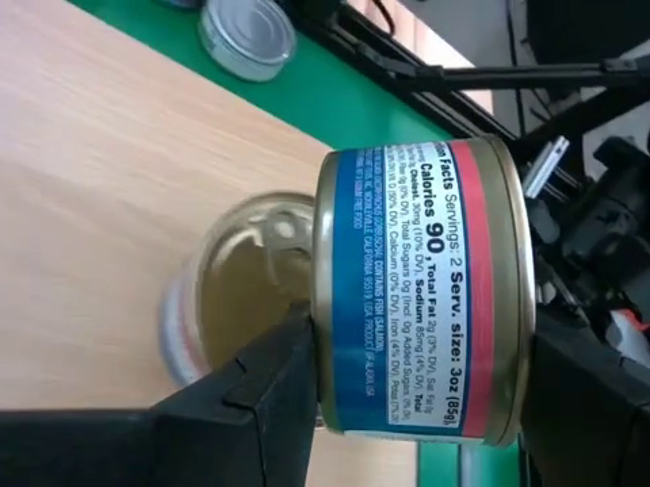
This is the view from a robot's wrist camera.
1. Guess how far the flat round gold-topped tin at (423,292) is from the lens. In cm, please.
8.4 centimeters.
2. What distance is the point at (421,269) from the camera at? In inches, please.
3.3 inches.
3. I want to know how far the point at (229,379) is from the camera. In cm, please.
6.8 centimeters.
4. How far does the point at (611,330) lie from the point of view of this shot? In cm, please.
36.4 centimeters.
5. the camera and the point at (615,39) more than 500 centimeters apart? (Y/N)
N.
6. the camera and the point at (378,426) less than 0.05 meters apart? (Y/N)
N.
